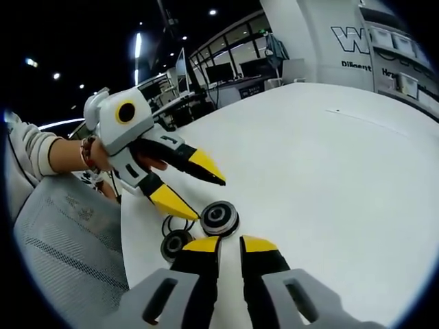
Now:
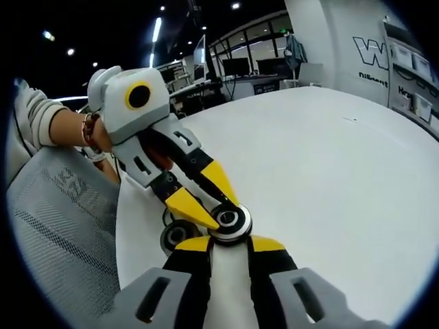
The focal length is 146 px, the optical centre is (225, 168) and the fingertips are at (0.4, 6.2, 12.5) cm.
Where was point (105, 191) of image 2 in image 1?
[108, 212]
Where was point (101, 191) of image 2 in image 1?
[104, 213]
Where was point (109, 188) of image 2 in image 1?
[111, 209]
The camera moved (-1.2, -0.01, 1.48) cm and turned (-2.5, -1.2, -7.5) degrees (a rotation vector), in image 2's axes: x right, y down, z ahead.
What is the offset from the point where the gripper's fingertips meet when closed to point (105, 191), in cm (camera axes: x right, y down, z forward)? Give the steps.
Match in image 1: (108, 212)
Lens distortion: too large to triangulate
Estimated depth ≈ 21.2 cm
Right of the camera ≈ -23.5 cm
Down from the camera ≈ 4.5 cm
Offset = (right, down, depth) - fingertips = (-23.5, 4.5, 21.2) - (0.4, 6.2, 12.5) = (-23.9, -1.7, 8.7) cm
Between the fingers? no
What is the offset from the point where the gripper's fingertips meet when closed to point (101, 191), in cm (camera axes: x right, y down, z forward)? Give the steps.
Match in image 1: (104, 213)
Lens distortion: too large to triangulate
Estimated depth ≈ 20.2 cm
Right of the camera ≈ -23.8 cm
Down from the camera ≈ 4.4 cm
Offset = (right, down, depth) - fingertips = (-23.8, 4.4, 20.2) - (0.4, 6.2, 12.5) = (-24.2, -1.8, 7.7) cm
Between the fingers? no
